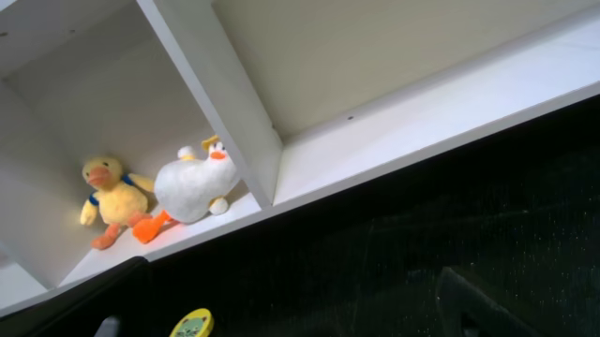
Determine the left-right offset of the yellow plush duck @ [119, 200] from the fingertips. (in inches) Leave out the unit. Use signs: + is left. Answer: 10.4
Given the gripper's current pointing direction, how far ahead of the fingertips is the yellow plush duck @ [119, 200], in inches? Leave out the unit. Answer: 11.5
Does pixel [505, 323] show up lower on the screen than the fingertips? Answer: yes
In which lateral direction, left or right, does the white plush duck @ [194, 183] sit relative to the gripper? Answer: left
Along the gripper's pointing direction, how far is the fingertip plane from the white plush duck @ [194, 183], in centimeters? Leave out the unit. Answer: 22.3
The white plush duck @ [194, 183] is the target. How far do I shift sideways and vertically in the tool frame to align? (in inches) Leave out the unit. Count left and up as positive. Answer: (4.8, -4.0)
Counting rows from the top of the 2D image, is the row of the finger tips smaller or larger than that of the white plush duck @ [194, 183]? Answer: larger
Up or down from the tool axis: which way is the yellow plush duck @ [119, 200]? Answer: down
